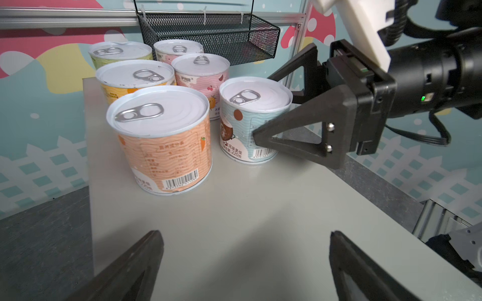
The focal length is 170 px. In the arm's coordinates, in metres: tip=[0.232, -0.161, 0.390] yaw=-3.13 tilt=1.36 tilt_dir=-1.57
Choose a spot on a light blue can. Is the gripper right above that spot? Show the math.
Light blue can: at (245, 125)
Where the gripper would land: (239, 265)
Gap right in the picture ≈ 0.002 m
Gap up in the picture ≈ 0.090 m
Picture right, in the arm's axes = (cos(yaw), sin(yaw)) = (cos(-3.13), sin(-3.13)) = (-1.000, -0.012)
Picture up, in the arm's axes = (-sin(yaw), cos(yaw)) = (0.012, -1.000)
Move = gap right × picture right + gap up × picture up = 0.002 × (-1.000, -0.012) + 0.090 × (0.012, -1.000) = (-0.001, -0.090) m
Goal = tip + move = (0.232, -0.161) + (-0.001, -0.090) = (0.231, -0.251) m
Distance to move = √((-0.001)² + (-0.090)²) = 0.090 m
Lined up (within 0.02 m)? 0.090 ≥ 0.02, so no
